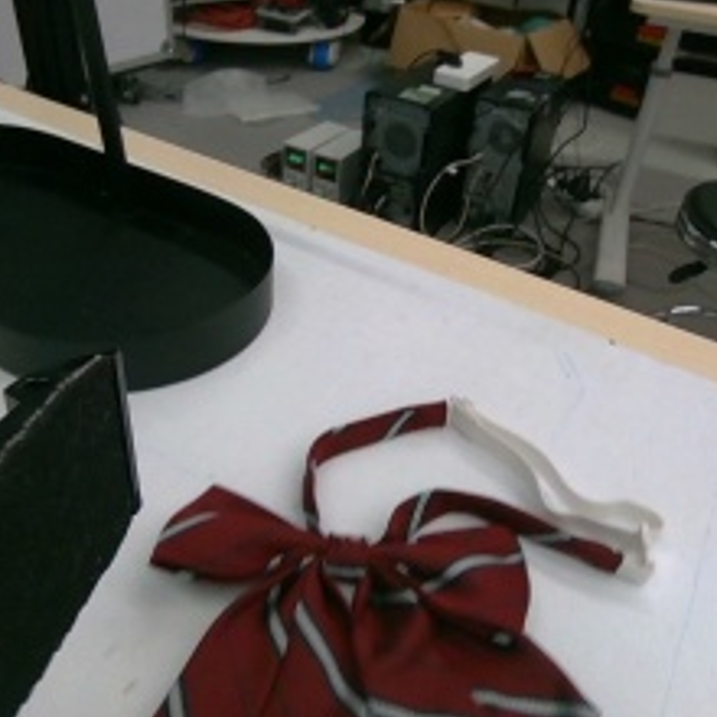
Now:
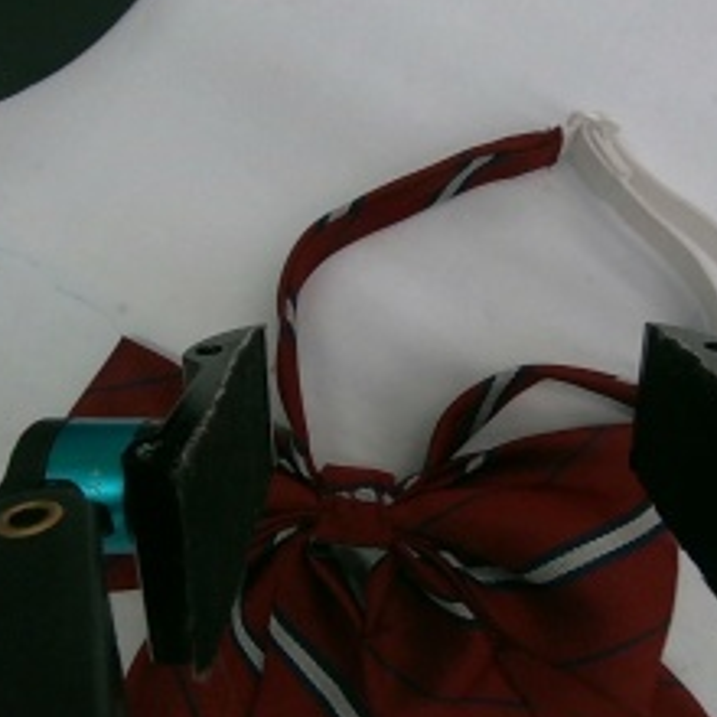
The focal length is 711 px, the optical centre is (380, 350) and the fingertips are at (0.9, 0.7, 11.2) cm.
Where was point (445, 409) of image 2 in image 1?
[395, 508]
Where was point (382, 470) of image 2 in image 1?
[363, 535]
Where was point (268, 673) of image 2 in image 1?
[291, 648]
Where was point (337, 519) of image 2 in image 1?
[338, 552]
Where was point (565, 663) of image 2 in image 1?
[472, 618]
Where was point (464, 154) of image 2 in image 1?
[399, 410]
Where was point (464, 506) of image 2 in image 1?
[409, 545]
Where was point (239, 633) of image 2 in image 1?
[273, 627]
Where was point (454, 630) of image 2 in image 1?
[405, 612]
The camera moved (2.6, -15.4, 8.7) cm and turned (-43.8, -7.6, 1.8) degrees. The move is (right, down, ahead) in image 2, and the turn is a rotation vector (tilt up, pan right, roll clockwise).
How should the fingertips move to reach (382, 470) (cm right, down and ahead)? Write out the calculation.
In image 1: (363, 535)
Lens distortion: small
Corrected for the turn = (363, 535) rotated by (43.8, 7.6, -1.8) degrees = (463, -50)
Parallax in y = -50 - 470 = -520 px
Pixels from centre = -50 - 350 = -400 px
Depth = (focal length * move down - pixels from centre * move ahead) / parallax = (711 * (-15.4) - (-400) * 8.7) / (-520) = (-10949.4 - (-3480)) / (-520) = -7469.4 / (-520) = 14.4 cm
Right of the camera = (x - centre x) * depth / focal length = (382 - 380) * 14.4 / 711 = 0.0 cm
Down from the camera = (y - centre y) * depth / focal length = (470 - 350) * 14.4 / 711 = 2.4 cm
Offset = (right, down, depth) - fingertips = (0.0, 2.4, 14.4) - (0.9, 0.7, 11.2) = (-0.9, 1.7, 3.2) cm
Is that point where the fingertips would close? no
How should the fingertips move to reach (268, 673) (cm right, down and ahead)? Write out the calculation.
In image 1: (291, 648)
Lens distortion: small
Corrected for the turn = (291, 648) rotated by (43.8, 7.6, -1.8) degrees = (391, 76)
Parallax in y = 76 - 673 = -597 px
Pixels from centre = 76 - 350 = -274 px
Depth = (focal length * move down - pixels from centre * move ahead) / parallax = (711 * (-15.4) - (-274) * 8.7) / (-597) = (-10949.4 - (-2383.8)) / (-597) = -8565.6 / (-597) = 14.3 cm
Right of the camera = (x - centre x) * depth / focal length = (268 - 380) * 14.3 / 711 = -2.3 cm
Down from the camera = (y - centre y) * depth / focal length = (673 - 350) * 14.3 / 711 = 6.5 cm
Offset = (right, down, depth) - fingertips = (-2.3, 6.5, 14.3) - (0.9, 0.7, 11.2) = (-3.2, 5.8, 3.1) cm
Is that point where the fingertips would close? no
